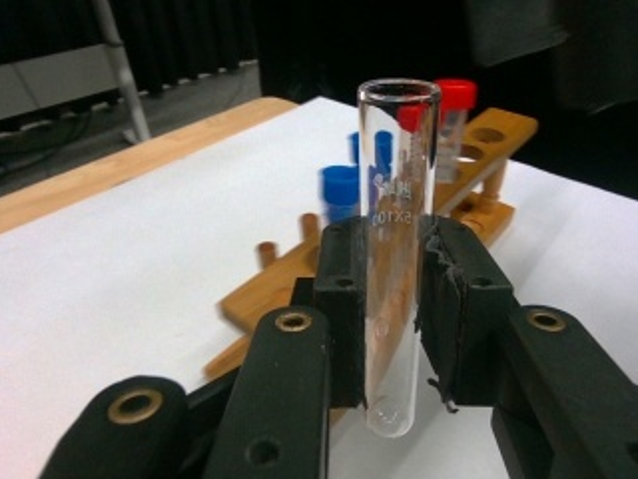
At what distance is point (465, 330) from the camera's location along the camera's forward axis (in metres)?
0.074

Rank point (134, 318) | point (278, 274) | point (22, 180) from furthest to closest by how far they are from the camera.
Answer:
point (22, 180), point (134, 318), point (278, 274)

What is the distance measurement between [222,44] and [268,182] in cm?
223.0

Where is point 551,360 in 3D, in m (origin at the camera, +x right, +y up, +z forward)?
(0.033, -0.017, 0.059)

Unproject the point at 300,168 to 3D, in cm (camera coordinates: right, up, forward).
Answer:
(-1.7, 6.6, 40.9)

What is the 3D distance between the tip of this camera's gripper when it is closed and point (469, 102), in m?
0.131

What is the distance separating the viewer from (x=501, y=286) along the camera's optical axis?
0.072 meters

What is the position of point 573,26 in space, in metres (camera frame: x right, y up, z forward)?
(0.045, 0.038, 0.073)

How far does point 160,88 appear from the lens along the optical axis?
2.202 meters

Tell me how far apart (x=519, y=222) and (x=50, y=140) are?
2.018 metres

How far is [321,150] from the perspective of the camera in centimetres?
43.4

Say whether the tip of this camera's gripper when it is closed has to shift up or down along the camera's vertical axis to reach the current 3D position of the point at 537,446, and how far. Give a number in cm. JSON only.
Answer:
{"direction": "down", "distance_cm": 2.4}

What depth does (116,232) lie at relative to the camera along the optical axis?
1.123 ft

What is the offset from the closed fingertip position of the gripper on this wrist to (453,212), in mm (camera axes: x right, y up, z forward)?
(84, 28, 211)

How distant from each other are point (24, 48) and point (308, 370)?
211.4cm

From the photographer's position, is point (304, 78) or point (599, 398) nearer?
point (599, 398)

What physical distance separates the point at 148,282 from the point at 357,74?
108.3 centimetres

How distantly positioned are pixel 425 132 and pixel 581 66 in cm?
3.4

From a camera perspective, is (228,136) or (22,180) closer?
(228,136)

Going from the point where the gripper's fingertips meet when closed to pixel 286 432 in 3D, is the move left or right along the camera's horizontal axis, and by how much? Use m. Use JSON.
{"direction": "left", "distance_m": 0.022}

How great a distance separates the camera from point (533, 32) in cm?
13.5

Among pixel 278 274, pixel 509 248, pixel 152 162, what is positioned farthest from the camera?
pixel 152 162

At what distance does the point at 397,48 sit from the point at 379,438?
3.489 feet

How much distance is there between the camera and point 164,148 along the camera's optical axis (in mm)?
489

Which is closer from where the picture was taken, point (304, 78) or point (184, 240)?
point (184, 240)

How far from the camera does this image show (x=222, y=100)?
2.153 meters

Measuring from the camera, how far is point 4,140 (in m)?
1.864
